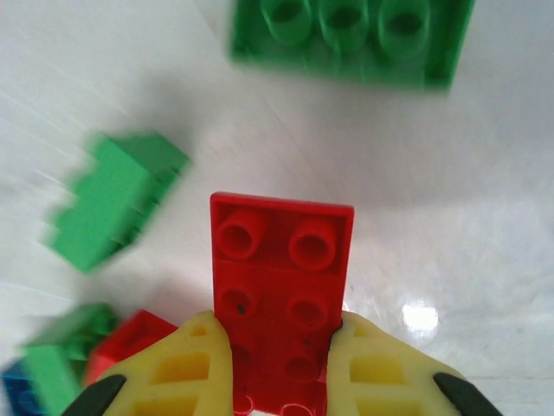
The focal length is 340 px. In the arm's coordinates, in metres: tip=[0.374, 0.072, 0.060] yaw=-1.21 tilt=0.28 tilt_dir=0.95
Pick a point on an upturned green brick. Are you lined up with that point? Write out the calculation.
Upturned green brick: pixel (351, 35)
Where the gripper would land: (278, 337)
Gap right in the image ≈ 0.017 m
Gap up in the image ≈ 0.080 m
Image right, in the arm's axes = (cos(yaw), sin(yaw)) = (cos(-1.21), sin(-1.21)) = (0.353, -0.936)
Image up, in the arm's axes = (-sin(yaw), cos(yaw)) = (0.936, 0.353)
Move = gap right × image right + gap up × image up = 0.017 × (0.353, -0.936) + 0.080 × (0.936, 0.353) = (0.081, 0.012) m
New position = tip + move = (0.374, 0.072) + (0.081, 0.012) = (0.455, 0.084) m
Length of the move = √(0.081² + 0.012²) = 0.082 m
Lined up (within 0.02 m)? 0.082 ≥ 0.02, so no
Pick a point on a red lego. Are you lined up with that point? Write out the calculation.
Red lego: pixel (281, 260)
Where the gripper would land: (278, 337)
Gap right in the image ≈ 0.002 m
Gap up in the image ≈ 0.026 m
Image right, in the arm's axes = (cos(yaw), sin(yaw)) = (cos(-1.21), sin(-1.21)) = (0.353, -0.936)
Image up, in the arm's axes = (-sin(yaw), cos(yaw)) = (0.936, 0.353)
Move = gap right × image right + gap up × image up = 0.002 × (0.353, -0.936) + 0.026 × (0.936, 0.353) = (0.025, 0.007) m
New position = tip + move = (0.374, 0.072) + (0.025, 0.007) = (0.399, 0.079) m
Length of the move = √(0.025² + 0.007²) = 0.026 m
Lined up (within 0.02 m)? 0.026 ≥ 0.02, so no
